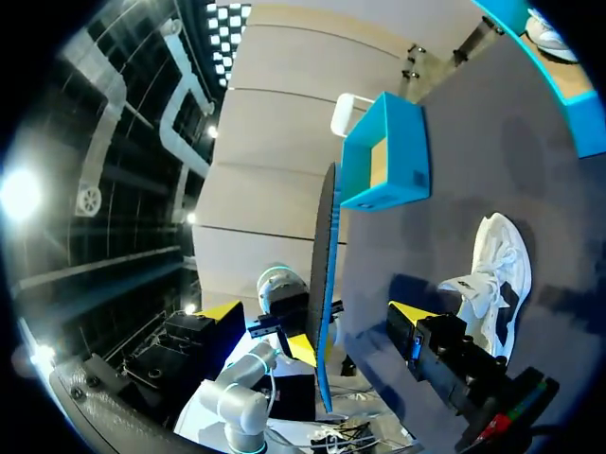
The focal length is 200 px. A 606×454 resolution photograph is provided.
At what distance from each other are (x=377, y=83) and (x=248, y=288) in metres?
2.55

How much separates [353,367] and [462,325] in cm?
279.8

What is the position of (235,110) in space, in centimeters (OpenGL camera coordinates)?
(-80.4, 121.5, -158.8)

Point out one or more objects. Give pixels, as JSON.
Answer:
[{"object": "insole", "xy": [327, 246]}]

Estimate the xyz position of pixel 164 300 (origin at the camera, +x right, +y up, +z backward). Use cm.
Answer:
(-429.7, -191.5, -418.5)

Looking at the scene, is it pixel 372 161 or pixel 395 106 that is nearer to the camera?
pixel 395 106

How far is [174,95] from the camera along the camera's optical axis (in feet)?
9.88

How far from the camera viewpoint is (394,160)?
43.0 cm

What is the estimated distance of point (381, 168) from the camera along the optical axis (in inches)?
28.58

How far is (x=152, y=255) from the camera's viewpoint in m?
3.78

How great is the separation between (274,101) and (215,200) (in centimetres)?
112.1

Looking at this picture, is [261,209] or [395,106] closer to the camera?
[395,106]

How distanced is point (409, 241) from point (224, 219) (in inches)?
60.21

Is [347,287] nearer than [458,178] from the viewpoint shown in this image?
No

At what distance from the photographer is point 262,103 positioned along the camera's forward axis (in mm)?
1616

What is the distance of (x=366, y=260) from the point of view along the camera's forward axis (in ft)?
2.55

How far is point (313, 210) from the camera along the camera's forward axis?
182.3 centimetres

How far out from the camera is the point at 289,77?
1.52m
